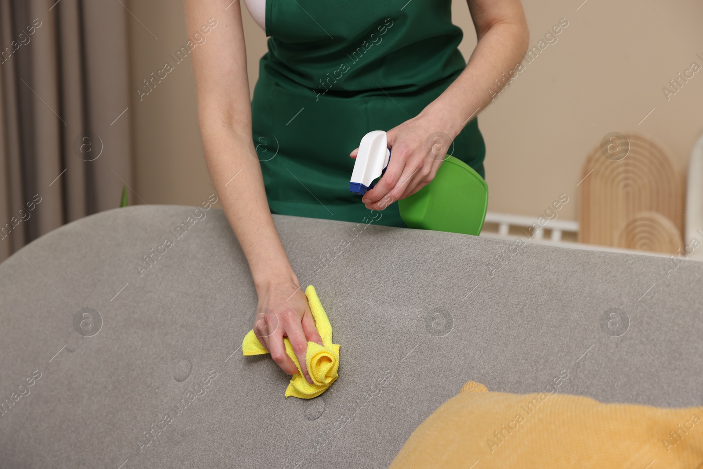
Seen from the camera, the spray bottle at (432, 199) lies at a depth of 95.8 centimeters.
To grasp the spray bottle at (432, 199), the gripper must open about 10.2 centimeters.
